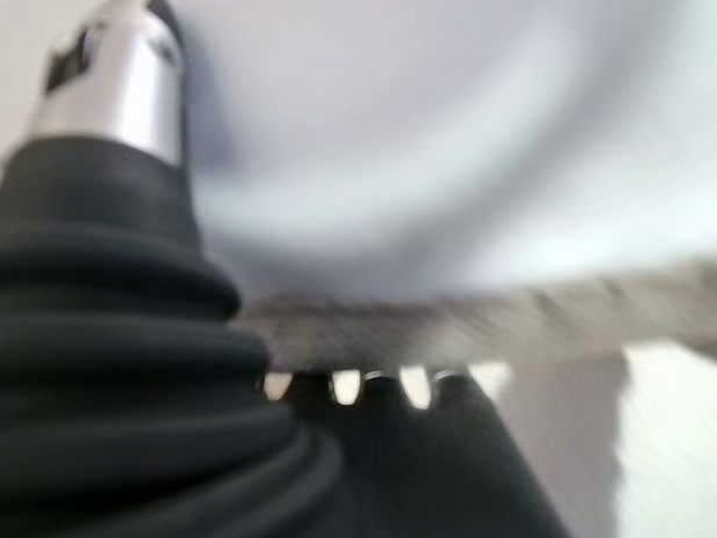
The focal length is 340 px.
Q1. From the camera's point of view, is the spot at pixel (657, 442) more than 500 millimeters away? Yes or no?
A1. No.

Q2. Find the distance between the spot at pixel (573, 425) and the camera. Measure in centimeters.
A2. 26.2 centimeters.

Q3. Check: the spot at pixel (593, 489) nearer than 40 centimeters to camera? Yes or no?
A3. Yes.

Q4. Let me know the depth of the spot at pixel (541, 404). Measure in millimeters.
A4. 256 millimeters.

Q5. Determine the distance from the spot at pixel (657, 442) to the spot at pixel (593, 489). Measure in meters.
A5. 0.058 meters.

